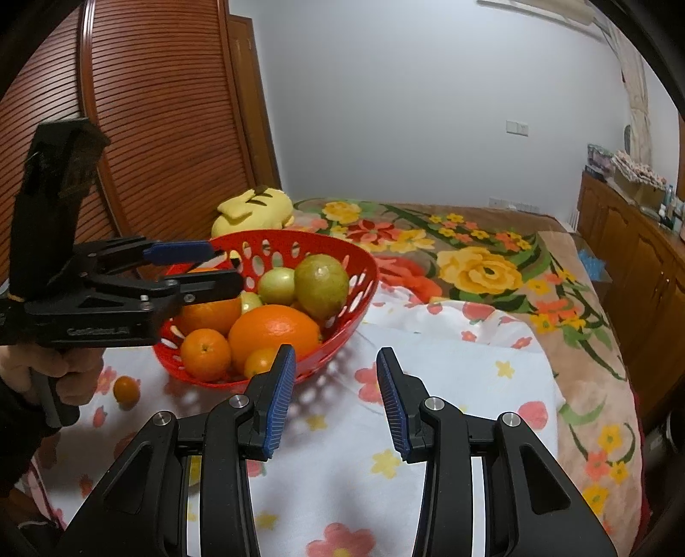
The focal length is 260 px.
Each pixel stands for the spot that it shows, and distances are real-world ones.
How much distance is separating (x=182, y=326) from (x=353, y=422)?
183mm

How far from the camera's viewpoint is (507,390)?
0.677 feet

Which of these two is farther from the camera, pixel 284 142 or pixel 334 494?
pixel 284 142

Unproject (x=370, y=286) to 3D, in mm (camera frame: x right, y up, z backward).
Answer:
(30, -2, -227)

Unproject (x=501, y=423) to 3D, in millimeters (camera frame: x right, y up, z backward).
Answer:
(52, -44, -62)

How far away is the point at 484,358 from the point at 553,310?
1.966 feet

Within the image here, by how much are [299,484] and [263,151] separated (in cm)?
221.1

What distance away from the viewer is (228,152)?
1.022 meters

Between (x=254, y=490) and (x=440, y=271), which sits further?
(x=440, y=271)

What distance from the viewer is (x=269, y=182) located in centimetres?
205.1

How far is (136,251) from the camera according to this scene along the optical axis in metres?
0.160

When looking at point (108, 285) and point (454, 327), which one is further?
point (454, 327)

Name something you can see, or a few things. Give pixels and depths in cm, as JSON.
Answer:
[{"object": "large green pear", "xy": [321, 285], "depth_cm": 25.0}, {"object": "small orange", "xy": [126, 389], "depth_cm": 22.4}, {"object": "red perforated basket", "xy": [355, 274], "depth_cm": 27.9}, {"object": "flowered blanket", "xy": [480, 266], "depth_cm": 81.6}]

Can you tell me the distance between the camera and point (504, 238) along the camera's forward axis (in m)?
0.927

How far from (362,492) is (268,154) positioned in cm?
231.3

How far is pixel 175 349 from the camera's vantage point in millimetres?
222

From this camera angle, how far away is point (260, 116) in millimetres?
1788

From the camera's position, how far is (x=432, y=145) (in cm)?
161.9
